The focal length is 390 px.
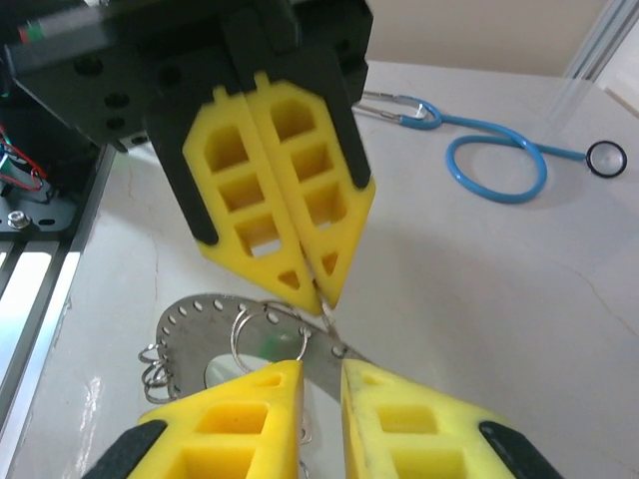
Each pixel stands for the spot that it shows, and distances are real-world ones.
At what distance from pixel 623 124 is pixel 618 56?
0.574ft

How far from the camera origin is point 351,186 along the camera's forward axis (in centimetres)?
10.7

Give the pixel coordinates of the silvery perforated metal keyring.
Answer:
[190,319]

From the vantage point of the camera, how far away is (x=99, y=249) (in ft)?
0.950

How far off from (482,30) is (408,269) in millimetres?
506

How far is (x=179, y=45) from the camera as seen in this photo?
0.103 metres

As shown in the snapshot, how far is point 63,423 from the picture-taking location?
211mm

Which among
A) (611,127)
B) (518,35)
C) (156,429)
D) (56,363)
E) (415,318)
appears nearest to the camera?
(156,429)

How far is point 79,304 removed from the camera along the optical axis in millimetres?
259

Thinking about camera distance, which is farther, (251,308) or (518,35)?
(518,35)

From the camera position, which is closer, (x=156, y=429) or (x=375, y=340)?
(x=156, y=429)

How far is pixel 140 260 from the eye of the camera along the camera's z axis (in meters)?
0.289

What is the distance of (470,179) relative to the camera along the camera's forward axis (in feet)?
1.365

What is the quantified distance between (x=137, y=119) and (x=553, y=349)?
0.307 metres

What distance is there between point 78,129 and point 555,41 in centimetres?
77.9

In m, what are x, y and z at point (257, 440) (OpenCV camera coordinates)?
(-0.009, 0.031, 0.059)

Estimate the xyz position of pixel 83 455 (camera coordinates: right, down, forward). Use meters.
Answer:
(-0.122, 0.113, 0.202)

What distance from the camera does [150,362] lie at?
9.37 inches
